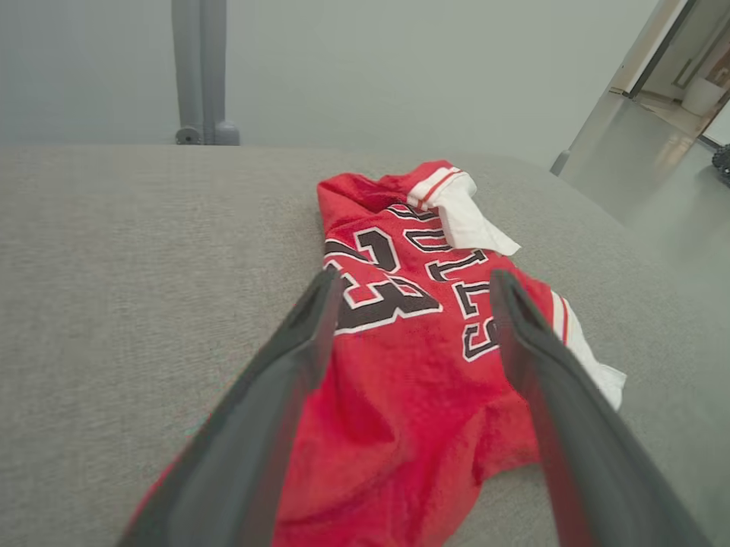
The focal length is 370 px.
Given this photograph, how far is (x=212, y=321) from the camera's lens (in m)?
0.208

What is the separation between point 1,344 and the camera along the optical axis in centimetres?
17.5

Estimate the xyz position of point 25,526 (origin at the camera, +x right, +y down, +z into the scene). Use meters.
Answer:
(-0.120, 0.090, 0.137)

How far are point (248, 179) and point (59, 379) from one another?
17.6 cm

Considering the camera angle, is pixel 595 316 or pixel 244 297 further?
pixel 595 316

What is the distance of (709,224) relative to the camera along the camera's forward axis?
163.1 cm

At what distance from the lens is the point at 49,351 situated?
0.179 m

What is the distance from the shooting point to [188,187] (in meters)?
0.270

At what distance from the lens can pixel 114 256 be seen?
219 mm

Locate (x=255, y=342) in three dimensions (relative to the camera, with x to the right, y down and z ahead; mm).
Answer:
(-58, 36, 206)

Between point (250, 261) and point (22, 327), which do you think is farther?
point (250, 261)

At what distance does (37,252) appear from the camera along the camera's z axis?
0.211 meters

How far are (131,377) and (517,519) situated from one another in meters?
0.196

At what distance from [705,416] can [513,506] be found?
0.211 metres

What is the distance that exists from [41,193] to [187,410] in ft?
0.576

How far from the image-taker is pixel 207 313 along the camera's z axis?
0.210m

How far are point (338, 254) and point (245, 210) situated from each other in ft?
0.285

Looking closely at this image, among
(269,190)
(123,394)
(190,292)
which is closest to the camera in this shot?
(123,394)

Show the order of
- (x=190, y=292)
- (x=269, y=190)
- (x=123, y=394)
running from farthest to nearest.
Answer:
(x=269, y=190)
(x=190, y=292)
(x=123, y=394)

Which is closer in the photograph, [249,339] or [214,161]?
[249,339]

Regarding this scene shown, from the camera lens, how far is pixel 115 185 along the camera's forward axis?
0.258 m

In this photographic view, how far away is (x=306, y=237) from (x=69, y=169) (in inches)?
6.36

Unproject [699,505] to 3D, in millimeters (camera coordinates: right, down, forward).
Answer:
(217, 153, 216)
